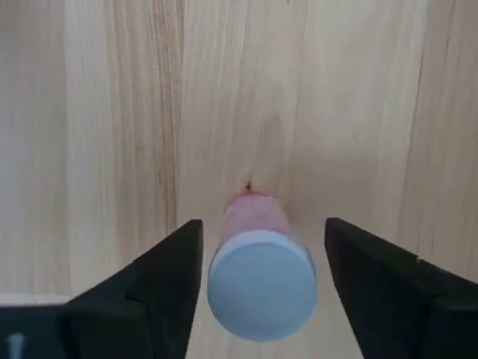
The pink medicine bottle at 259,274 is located 3.3 cm from the end effector's fingertips.
